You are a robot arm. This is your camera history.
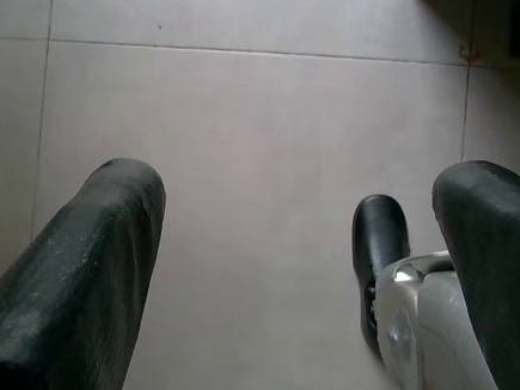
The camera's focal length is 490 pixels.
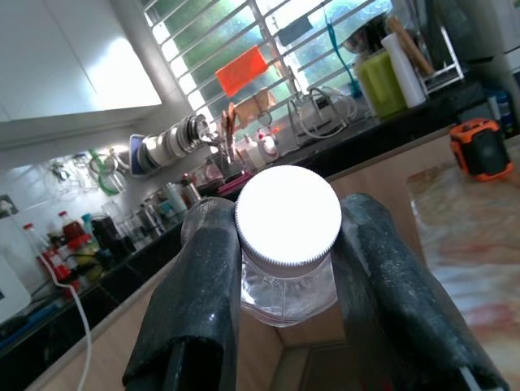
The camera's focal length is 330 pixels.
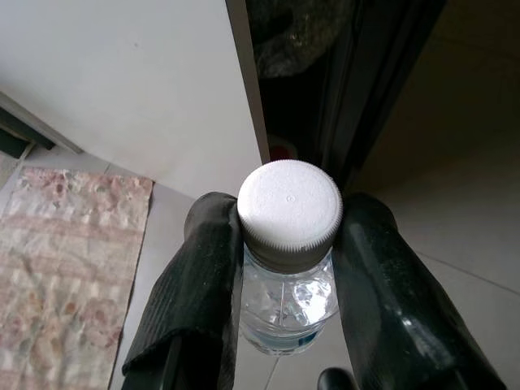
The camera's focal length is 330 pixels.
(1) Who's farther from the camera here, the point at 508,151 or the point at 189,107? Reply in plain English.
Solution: Between the point at 508,151 and the point at 189,107, the object deeper in the scene is the point at 508,151.
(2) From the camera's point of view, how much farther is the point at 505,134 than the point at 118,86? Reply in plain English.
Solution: Relative to the camera, the point at 505,134 is deeper than the point at 118,86 by 52.1 centimetres.
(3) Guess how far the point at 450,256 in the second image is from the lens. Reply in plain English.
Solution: The camera's distance to the point at 450,256 in the second image comes out to 40.4 centimetres.
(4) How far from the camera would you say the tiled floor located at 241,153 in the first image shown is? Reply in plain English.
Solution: The camera depth at the tiled floor located at 241,153 in the first image shown is 66.5 centimetres.
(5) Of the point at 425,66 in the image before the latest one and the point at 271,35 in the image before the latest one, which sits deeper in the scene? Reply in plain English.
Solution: From the camera's viewpoint, the farther of the point at 425,66 in the image before the latest one and the point at 271,35 in the image before the latest one is the point at 271,35 in the image before the latest one.
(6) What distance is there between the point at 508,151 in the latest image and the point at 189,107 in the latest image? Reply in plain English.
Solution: The point at 508,151 in the latest image and the point at 189,107 in the latest image sit about 90.4 centimetres from each other.
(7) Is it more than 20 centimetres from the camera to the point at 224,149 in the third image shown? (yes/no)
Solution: yes
